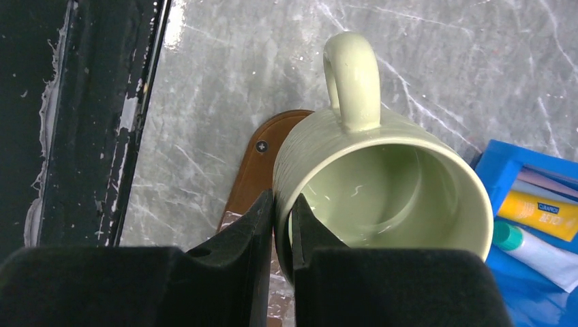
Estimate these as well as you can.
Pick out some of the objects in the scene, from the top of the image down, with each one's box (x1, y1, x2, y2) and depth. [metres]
- brown wooden board: [217, 110, 312, 327], 0.262 m
- blue plastic bin: [475, 140, 578, 327], 0.320 m
- yellow tube: [498, 190, 578, 241], 0.319 m
- white tube: [492, 221, 578, 293], 0.332 m

